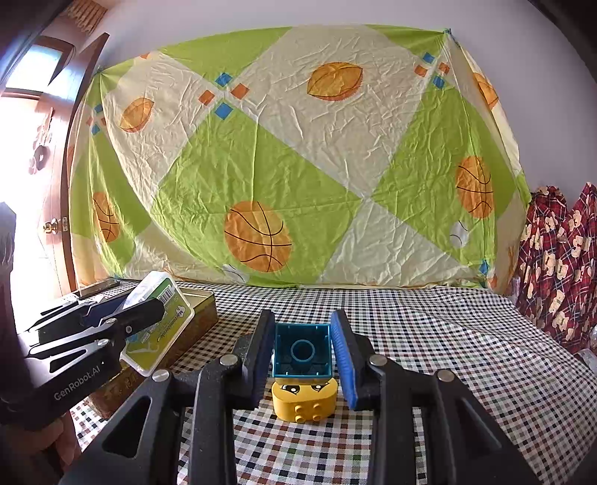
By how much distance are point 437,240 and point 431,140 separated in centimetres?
24.2

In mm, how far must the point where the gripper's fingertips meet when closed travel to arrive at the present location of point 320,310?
305

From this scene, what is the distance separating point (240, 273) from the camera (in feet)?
1.75

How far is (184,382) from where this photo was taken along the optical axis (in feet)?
0.21

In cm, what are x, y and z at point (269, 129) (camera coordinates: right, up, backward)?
(-7.1, 28.3, -45.0)

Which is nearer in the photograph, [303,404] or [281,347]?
[281,347]

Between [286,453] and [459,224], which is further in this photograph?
[459,224]

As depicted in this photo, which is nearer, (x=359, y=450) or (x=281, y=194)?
(x=359, y=450)

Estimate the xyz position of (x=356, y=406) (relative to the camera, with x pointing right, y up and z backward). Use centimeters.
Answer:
(1.8, -4.7, -6.0)

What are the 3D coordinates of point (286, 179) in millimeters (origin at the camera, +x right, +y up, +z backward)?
(-32, 166, -470)

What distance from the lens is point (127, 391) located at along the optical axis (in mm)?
160

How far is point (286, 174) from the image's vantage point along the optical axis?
0.47 metres

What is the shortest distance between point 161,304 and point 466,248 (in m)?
0.61

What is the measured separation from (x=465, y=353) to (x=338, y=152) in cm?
44.6

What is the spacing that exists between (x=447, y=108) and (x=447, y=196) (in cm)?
24.4

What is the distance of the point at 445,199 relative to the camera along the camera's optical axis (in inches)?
17.75

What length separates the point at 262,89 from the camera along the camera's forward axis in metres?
0.43

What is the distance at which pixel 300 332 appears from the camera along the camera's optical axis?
0.386ft

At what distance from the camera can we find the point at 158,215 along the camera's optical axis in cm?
51.2

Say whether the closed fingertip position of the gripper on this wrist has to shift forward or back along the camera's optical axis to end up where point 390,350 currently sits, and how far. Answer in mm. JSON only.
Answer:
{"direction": "forward", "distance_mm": 155}

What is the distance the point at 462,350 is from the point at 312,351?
285mm

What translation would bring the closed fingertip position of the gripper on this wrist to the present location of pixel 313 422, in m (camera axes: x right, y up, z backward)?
(0.011, -0.120, -0.047)

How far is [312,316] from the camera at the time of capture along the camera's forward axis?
15.93 inches

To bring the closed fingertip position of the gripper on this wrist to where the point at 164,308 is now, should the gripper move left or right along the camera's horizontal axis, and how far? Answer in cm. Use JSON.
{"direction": "left", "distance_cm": 10.8}

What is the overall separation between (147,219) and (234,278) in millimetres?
305

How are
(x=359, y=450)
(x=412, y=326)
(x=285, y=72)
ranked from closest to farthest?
(x=359, y=450), (x=412, y=326), (x=285, y=72)

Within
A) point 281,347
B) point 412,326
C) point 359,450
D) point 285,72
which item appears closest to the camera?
point 281,347
